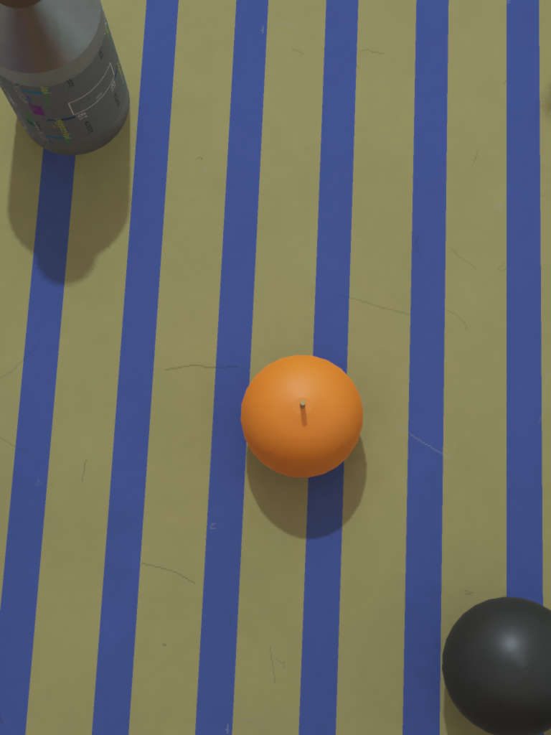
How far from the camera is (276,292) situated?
594 mm

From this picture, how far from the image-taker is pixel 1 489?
57.4 centimetres

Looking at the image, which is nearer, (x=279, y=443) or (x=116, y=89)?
(x=279, y=443)

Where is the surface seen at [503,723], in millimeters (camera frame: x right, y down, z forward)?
(103, 160, 496)

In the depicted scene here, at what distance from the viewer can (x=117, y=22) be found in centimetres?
62.8

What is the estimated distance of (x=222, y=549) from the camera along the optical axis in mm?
566

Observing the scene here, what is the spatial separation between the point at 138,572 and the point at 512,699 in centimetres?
19.6

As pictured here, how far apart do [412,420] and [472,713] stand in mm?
151

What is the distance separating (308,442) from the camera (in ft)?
1.72

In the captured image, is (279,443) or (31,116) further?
(31,116)

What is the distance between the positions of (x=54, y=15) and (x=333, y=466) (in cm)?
24.9

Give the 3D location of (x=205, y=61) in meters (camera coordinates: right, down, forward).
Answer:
(-0.040, -0.173, 0.623)

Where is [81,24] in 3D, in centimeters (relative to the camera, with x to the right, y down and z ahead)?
(-9.1, -16.0, 51.3)

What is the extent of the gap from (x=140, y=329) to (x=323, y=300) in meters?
0.10

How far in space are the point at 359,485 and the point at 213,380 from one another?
0.312ft

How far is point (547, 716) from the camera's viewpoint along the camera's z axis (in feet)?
1.62

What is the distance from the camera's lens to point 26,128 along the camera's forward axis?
0.60m

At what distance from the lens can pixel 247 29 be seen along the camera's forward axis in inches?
24.66

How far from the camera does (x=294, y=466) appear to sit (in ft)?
1.75

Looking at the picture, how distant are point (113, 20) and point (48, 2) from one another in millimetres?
136

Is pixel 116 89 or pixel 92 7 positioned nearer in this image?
pixel 92 7
